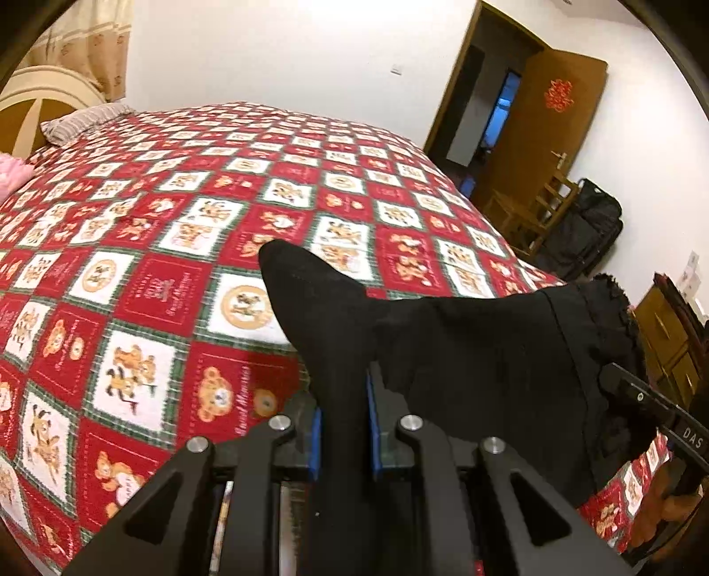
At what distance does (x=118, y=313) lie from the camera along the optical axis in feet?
0.639

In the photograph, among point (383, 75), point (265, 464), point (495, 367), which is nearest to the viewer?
point (265, 464)

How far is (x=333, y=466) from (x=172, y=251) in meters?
0.293

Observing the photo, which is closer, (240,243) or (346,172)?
(240,243)

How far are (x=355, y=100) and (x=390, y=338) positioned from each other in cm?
223.4

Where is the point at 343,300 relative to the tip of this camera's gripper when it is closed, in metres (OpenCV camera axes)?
(-0.001, -0.036, 0.007)

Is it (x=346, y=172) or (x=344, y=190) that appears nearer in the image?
(x=344, y=190)

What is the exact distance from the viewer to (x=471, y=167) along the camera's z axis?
3.625 metres

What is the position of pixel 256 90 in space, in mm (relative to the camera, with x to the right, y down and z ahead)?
(-672, -1590, 1497)

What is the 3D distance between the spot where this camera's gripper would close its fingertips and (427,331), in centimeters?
5.9

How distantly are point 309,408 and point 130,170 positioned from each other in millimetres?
650

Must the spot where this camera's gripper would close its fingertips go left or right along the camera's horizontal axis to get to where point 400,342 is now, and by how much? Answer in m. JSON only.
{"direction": "right", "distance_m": 0.031}

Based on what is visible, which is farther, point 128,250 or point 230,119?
point 230,119

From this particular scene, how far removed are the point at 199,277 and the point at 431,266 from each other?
29.4cm

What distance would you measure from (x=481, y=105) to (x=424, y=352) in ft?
14.769

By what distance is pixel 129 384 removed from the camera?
160 mm

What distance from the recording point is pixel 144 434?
0.462 ft

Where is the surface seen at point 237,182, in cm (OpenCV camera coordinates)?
(-18.5, -20.5, 40.6)

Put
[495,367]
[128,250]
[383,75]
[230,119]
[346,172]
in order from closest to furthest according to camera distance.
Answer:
1. [495,367]
2. [128,250]
3. [346,172]
4. [230,119]
5. [383,75]

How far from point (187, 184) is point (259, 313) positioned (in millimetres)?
312

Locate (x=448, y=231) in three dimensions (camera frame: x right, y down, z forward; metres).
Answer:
(0.187, -0.130, 0.460)

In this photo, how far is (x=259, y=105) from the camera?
1117 millimetres

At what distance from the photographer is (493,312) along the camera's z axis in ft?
0.566

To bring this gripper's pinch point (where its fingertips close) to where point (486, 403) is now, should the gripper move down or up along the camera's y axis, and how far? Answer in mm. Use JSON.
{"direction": "down", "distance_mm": 26}

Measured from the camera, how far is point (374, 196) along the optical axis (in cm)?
48.5

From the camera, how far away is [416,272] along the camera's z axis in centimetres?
34.8

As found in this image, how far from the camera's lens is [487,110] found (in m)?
2.931
